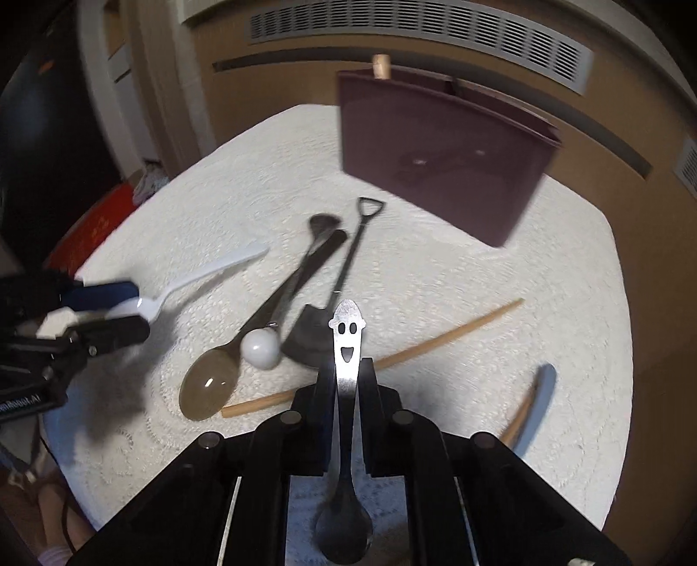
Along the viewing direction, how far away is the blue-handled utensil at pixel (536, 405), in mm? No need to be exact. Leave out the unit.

125

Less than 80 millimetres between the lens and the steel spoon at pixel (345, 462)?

No.

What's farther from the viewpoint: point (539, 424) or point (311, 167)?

point (311, 167)

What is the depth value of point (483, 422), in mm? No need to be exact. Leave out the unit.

124

